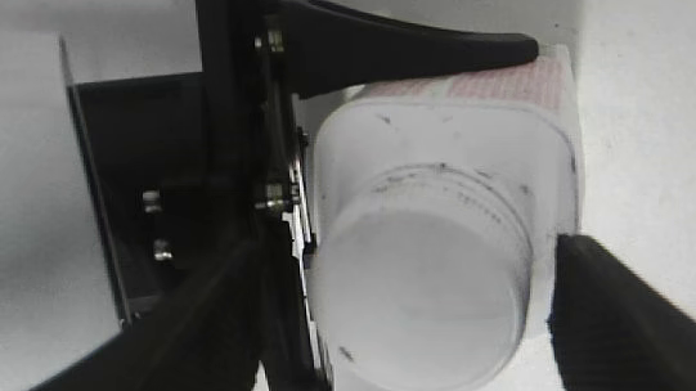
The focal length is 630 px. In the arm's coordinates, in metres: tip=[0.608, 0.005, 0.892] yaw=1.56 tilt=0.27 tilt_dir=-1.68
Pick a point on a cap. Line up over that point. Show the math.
Cap: pixel (418, 305)
Spot straight below the gripper: (408, 283)
Offset right in the picture ≈ 0.005 m
Offset up in the picture ≈ 0.004 m
Picture right, in the arm's axes = (cos(yaw), sin(yaw)) = (cos(1.56), sin(1.56)) = (0.011, 1.000)
Picture up, in the arm's axes = (-sin(yaw), cos(yaw)) = (-1.000, 0.011)
Move = offset right × picture right + offset up × picture up = 0.005 × (0.011, 1.000) + 0.004 × (-1.000, 0.011) = (-0.004, 0.005) m
Goal = tip + move = (0.608, 0.005) + (-0.004, 0.005) = (0.604, 0.010) m
Distance to move = √((-0.004)² + 0.005²) = 0.006 m
Lined up before moving (within 0.02 m)? 0.006 < 0.02, so yes
